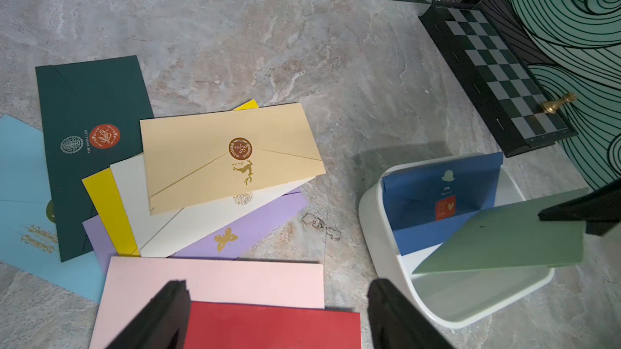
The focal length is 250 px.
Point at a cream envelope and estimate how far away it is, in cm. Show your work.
Position in the image: (219, 155)
Edges: (145, 167), (317, 148)
Apparent size = √((317 - 145)² + (167 - 148)²) = 173 px
Physical size ≈ 21.9 cm
Depth = focal length · physical size / apparent size = 250 · 21.9 / 173 = 31.6 cm
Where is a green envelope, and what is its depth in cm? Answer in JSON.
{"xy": [94, 96], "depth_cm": 30.6}
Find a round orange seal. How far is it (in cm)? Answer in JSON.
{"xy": [104, 136], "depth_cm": 29.0}
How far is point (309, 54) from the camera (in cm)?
44.6
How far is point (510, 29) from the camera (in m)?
0.659
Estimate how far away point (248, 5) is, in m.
0.454
